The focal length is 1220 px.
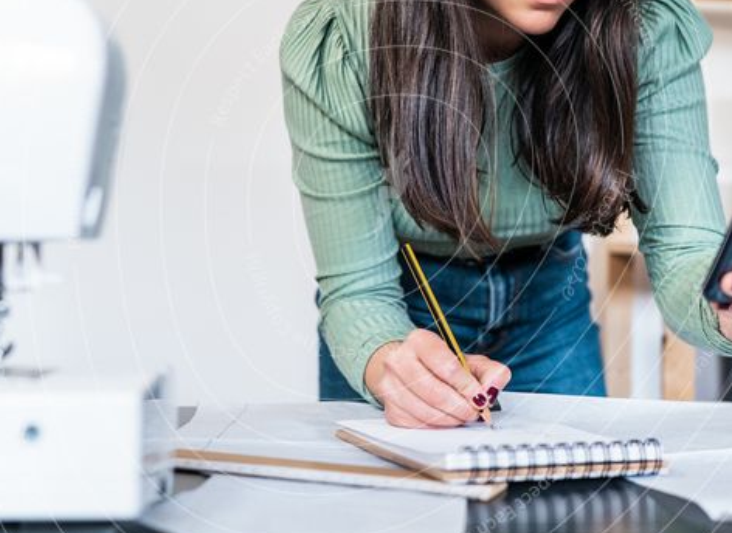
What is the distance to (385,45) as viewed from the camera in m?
0.98

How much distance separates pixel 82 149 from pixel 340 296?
384mm

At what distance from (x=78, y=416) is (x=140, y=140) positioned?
997mm

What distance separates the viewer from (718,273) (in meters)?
0.67

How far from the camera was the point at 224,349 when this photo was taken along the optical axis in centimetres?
148

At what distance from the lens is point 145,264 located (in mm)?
1433

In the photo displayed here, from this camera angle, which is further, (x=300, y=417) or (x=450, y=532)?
(x=300, y=417)

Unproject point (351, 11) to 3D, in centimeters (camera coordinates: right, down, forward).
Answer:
(-1, -21, 100)

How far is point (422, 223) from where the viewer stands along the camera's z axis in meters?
1.02

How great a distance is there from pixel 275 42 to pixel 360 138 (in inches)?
24.8

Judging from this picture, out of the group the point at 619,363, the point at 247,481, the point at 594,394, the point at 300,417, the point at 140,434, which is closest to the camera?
the point at 140,434

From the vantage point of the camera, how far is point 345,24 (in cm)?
99

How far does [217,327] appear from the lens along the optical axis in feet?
4.86

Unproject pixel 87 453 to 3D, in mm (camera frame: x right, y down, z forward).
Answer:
(-125, 84, 554)

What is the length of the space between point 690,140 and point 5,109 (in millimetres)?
584

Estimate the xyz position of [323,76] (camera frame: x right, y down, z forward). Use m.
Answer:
(-0.03, -0.15, 0.99)

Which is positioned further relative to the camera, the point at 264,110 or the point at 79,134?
the point at 264,110

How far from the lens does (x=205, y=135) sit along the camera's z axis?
1.56 metres

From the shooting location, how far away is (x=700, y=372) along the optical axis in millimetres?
1749

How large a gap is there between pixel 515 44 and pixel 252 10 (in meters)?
0.60

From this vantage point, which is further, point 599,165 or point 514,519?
point 599,165

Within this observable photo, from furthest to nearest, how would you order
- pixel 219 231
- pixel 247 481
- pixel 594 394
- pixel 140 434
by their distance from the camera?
pixel 219 231 → pixel 594 394 → pixel 247 481 → pixel 140 434

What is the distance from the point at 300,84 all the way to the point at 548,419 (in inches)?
13.3
